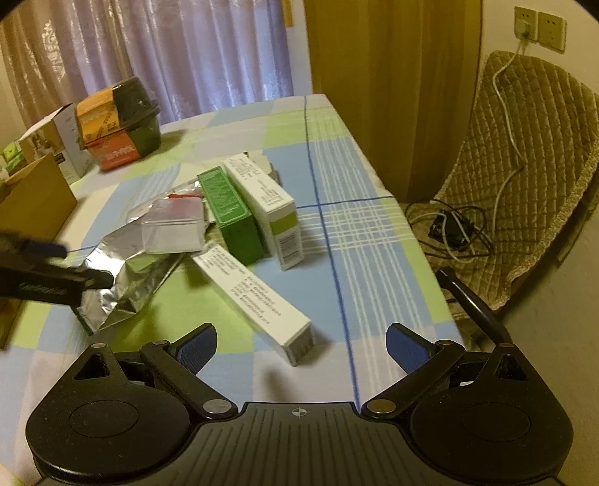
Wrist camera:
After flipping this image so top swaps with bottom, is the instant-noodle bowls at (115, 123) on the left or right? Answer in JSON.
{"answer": "left"}
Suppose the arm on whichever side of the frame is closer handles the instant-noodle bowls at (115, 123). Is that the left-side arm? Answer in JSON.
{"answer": "yes"}
